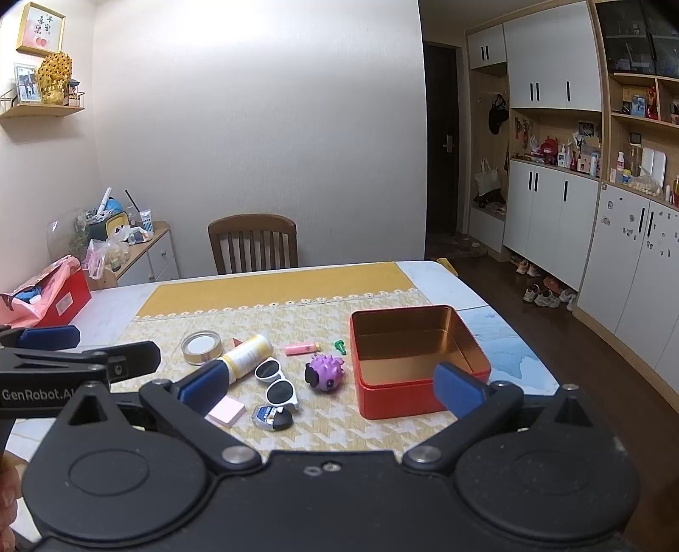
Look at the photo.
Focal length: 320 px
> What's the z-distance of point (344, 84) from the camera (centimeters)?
121.7
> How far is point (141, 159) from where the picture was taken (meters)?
1.198
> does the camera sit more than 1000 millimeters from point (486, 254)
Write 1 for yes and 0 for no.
1
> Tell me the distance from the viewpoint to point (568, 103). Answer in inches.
56.0
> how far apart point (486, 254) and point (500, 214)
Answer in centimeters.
43.4
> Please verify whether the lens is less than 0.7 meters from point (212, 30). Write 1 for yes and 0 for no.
0
